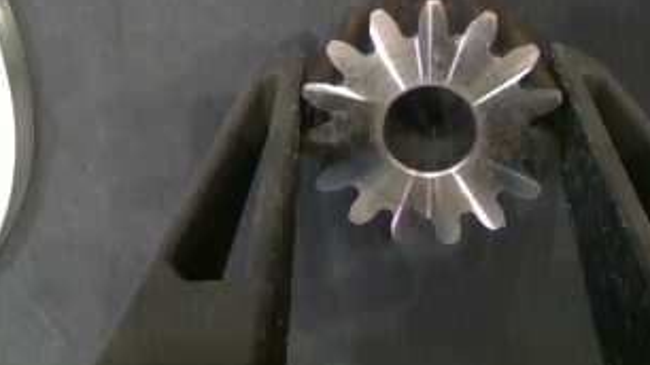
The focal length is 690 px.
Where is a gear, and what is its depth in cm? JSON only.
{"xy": [432, 109], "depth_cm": 11.8}
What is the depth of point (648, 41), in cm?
12.7
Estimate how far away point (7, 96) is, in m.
0.138
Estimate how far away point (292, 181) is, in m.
0.091
